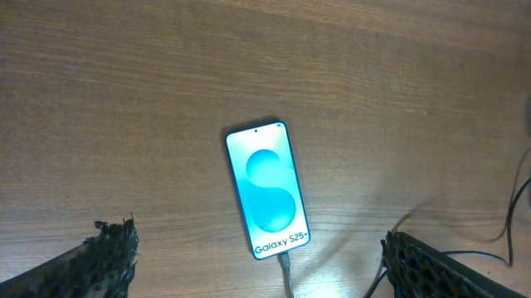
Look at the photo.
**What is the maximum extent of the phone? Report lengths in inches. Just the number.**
6.1

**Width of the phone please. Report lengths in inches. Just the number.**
2.9

